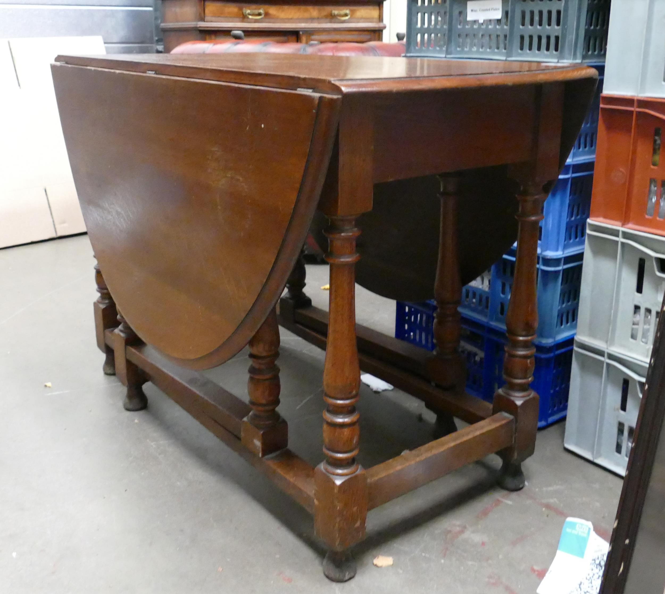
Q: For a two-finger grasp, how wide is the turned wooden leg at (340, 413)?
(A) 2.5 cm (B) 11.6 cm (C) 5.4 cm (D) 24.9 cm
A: (C) 5.4 cm
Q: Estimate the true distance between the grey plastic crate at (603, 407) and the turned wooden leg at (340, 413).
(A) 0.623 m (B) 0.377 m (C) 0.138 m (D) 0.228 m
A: (A) 0.623 m
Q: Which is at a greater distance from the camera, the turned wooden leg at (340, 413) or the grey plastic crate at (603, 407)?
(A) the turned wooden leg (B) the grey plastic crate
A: (B) the grey plastic crate
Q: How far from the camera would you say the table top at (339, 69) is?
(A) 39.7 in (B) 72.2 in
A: (B) 72.2 in
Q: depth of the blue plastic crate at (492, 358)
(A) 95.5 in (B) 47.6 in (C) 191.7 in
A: (A) 95.5 in
